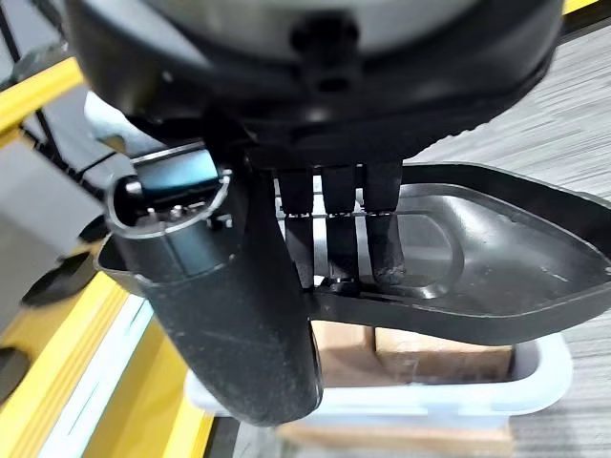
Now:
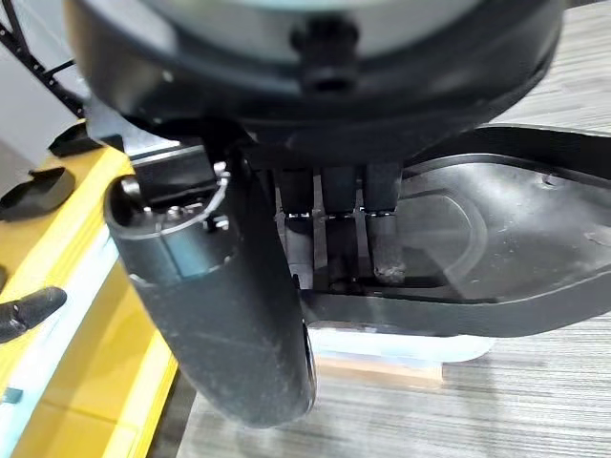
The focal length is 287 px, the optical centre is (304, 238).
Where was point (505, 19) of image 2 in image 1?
on the gripper
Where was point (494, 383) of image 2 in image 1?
[575, 438]
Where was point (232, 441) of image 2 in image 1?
out of view
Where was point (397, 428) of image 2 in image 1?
out of view
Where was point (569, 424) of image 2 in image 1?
out of view
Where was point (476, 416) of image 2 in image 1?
out of view
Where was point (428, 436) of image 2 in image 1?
out of view
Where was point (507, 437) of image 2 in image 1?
out of view
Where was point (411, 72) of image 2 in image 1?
on the gripper
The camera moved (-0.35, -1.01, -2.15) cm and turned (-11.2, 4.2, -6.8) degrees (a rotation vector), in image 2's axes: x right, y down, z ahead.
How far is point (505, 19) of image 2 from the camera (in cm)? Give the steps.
In image 1: it moves with the camera, so can't triangulate
Estimated depth ≈ 4.5 cm
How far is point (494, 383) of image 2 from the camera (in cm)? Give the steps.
In image 1: (575, 438)
Lens distortion: too large to triangulate
Estimated depth ≈ 67.3 cm
